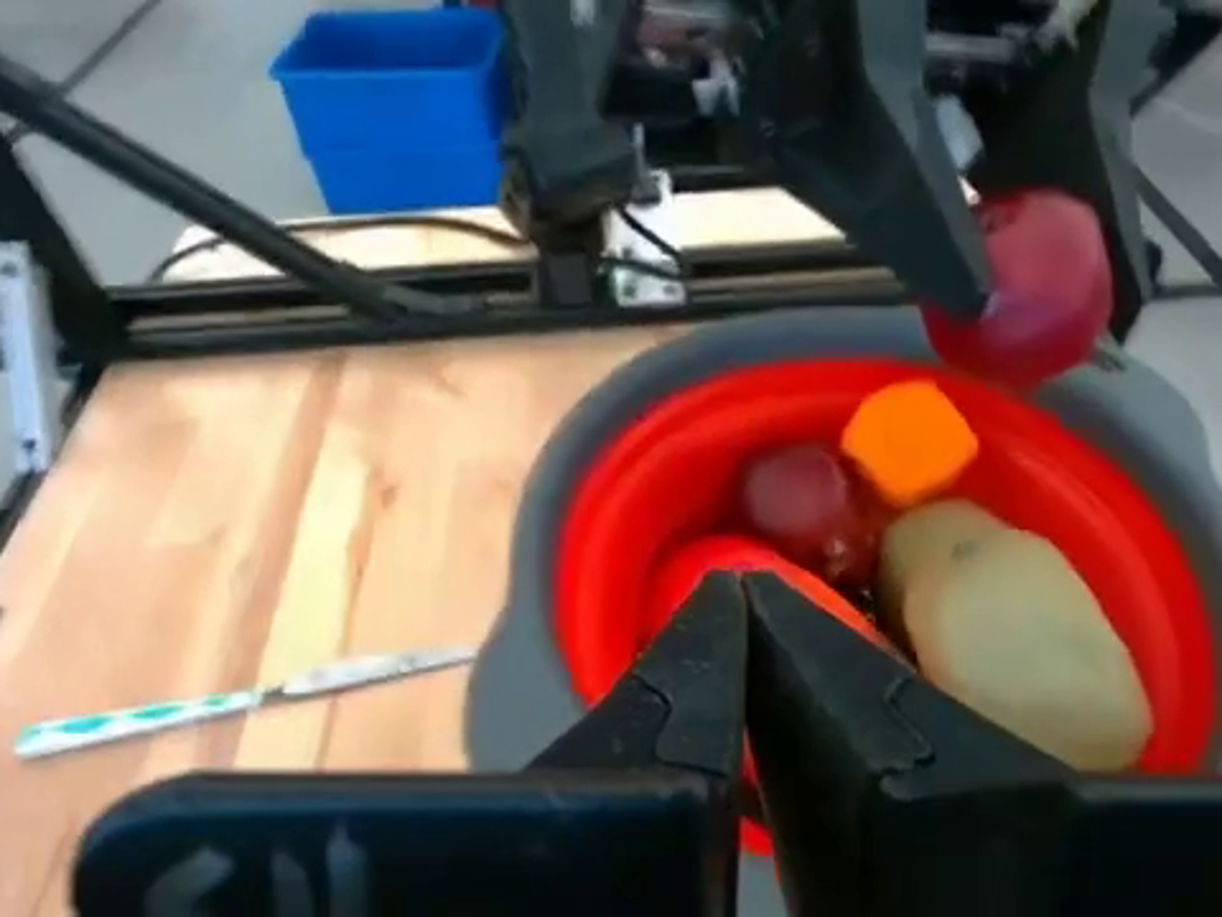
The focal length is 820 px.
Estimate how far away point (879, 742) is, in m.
0.061
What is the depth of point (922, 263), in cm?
19.1
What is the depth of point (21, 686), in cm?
44.2
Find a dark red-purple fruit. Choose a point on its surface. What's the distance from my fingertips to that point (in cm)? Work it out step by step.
Where the fingertips would meet: at (734, 602), depth ≈ 10.9 cm
Dark red-purple fruit: at (1034, 276), depth ≈ 18.3 cm
Forward = object depth - fingertip depth = 18.3 - 10.9 = 7.4 cm
Right of the fingertips ≈ 7.5 cm
Down from the fingertips ≈ -6.0 cm
Distance = sqrt(forward^2 + right^2 + down^2) = sqrt(7.4^2 + 7.5^2 + (-6.0)^2) = 12.1 cm
